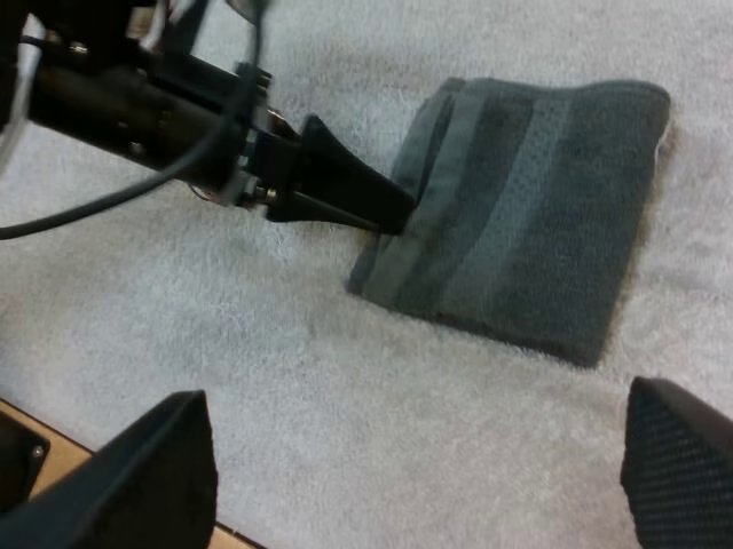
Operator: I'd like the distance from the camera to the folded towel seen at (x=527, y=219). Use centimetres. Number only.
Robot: 39.2
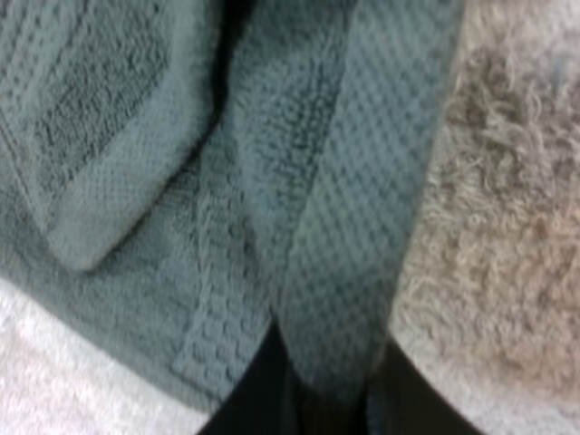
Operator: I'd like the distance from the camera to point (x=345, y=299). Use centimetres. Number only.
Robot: 8.9
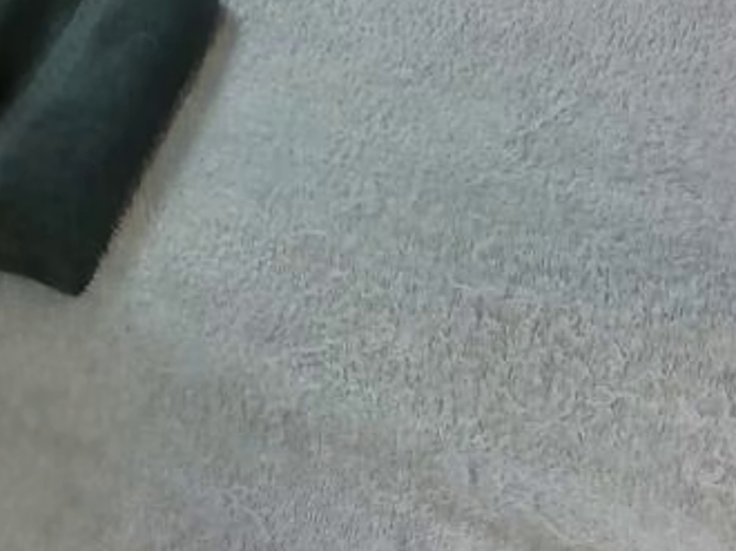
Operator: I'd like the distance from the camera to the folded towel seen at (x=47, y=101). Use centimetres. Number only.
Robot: 58.4
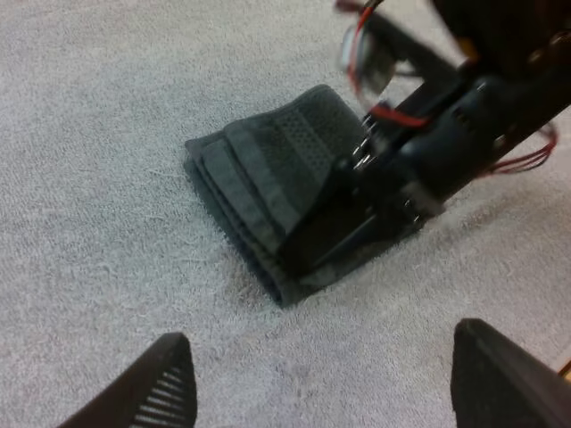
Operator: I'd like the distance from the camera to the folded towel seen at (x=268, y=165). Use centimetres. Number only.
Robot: 38.3
